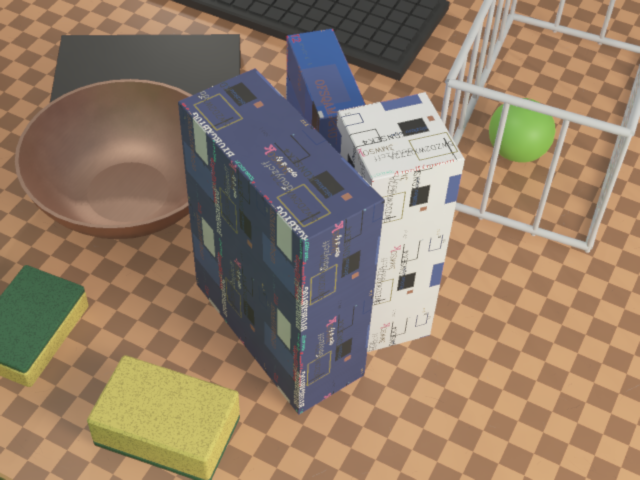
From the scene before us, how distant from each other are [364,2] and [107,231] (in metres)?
0.413

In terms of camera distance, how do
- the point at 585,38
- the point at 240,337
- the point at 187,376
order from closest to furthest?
the point at 187,376 < the point at 240,337 < the point at 585,38

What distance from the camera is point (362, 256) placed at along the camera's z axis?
0.687m

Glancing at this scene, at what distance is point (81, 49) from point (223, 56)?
139 mm

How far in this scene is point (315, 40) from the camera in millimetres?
808

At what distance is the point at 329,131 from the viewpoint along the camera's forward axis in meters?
0.765

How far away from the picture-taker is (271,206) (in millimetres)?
650

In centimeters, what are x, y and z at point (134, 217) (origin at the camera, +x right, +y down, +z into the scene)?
(-16.2, -2.0, 90.8)

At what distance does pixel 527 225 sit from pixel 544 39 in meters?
0.269

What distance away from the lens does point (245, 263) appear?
739 mm

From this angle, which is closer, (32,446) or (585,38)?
(32,446)

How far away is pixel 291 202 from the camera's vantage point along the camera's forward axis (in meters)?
0.651

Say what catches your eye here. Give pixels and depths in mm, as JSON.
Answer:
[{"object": "sponge", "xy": [36, 321], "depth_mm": 807}]

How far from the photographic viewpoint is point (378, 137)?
27.30 inches

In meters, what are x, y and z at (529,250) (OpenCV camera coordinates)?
(0.182, 0.009, 0.903)

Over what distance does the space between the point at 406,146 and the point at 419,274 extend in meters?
0.120

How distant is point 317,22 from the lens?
3.510 ft
